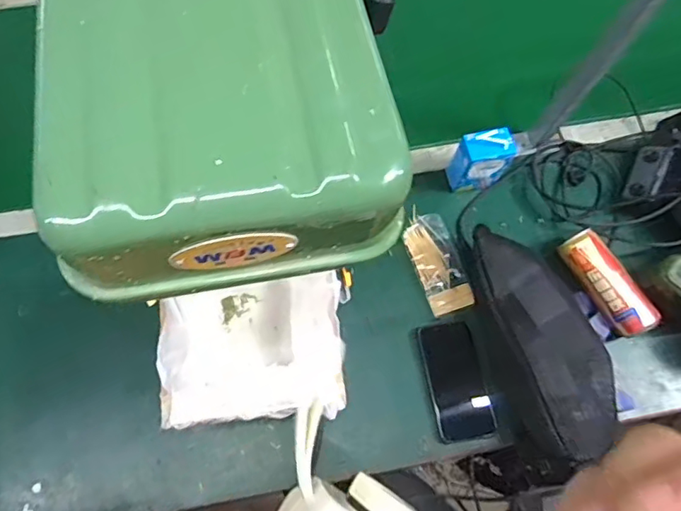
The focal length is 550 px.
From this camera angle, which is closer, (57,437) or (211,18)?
(211,18)

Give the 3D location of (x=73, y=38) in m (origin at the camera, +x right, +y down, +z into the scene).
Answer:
(-0.102, -0.083, 0.196)

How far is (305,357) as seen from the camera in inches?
20.99

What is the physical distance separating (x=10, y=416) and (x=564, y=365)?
2.273 feet

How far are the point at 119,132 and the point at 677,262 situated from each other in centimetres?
74.5

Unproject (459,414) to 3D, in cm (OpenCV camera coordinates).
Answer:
(14.9, 20.0, 72.7)

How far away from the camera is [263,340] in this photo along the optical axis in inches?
21.73

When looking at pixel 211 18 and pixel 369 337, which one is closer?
pixel 211 18

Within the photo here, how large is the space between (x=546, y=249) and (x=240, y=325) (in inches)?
19.19

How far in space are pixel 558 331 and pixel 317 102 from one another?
605mm

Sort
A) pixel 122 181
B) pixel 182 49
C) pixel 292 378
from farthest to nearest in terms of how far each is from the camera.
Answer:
pixel 292 378 > pixel 182 49 > pixel 122 181

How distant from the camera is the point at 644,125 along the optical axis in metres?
0.90

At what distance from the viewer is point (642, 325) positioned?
2.444 feet

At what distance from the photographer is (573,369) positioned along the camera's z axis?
0.70 m

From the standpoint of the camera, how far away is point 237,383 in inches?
20.29

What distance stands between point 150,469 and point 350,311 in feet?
1.06

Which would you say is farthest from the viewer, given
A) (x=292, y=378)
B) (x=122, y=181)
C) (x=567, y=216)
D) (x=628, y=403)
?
(x=567, y=216)

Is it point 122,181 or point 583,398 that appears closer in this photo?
point 122,181

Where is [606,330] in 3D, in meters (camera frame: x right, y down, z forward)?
(0.360, 0.099, 0.779)

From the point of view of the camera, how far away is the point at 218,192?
0.18 metres

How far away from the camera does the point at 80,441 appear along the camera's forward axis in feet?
2.24

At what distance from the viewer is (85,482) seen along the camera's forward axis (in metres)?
0.68

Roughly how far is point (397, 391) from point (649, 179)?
0.48 m
